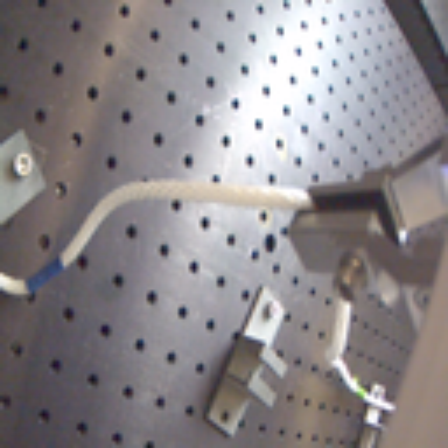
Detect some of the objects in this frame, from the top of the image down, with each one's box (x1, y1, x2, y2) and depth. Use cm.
1. gray metal plate: [0, 0, 444, 448], 22.6 cm
2. metal bracket: [0, 130, 46, 224], 17.8 cm
3. metal bracket: [206, 287, 287, 438], 25.2 cm
4. metal bracket: [357, 385, 385, 448], 38.9 cm

